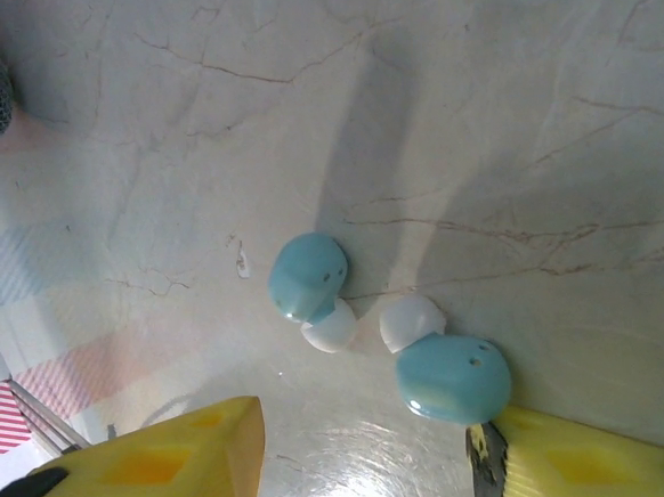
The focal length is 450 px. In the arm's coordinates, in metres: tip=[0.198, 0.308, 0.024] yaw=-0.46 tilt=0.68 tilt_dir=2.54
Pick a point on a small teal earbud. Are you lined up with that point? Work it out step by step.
Small teal earbud: at (454, 380)
Going straight down, the gripper lands at: (402, 388)
Error right in the picture ≈ 0.018 m
Error up in the picture ≈ 0.016 m
Picture right, in the arm's axes = (cos(yaw), sin(yaw)) = (cos(-0.46), sin(-0.46)) = (0.896, -0.444)
Picture up, in the arm's axes = (-sin(yaw), cos(yaw)) = (0.444, 0.896)
Move = error right * picture right + error up * picture up = 0.018 * (0.896, -0.444) + 0.016 * (0.444, 0.896) = (0.023, 0.006) m
Target = tip + move = (0.198, 0.308) + (0.023, 0.006) = (0.221, 0.314) m
Length of the move = sqrt(0.023^2 + 0.006^2) = 0.024 m
Lined up (within 0.02 m)? 0.024 >= 0.02, so no
